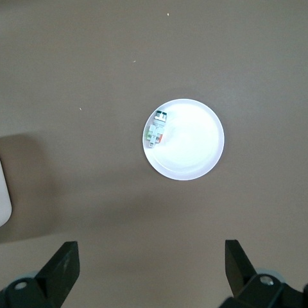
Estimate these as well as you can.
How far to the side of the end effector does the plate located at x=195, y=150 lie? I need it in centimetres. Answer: Just about 7.8 cm right.
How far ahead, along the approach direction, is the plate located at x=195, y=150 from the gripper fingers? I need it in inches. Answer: Estimated 16.5 in.
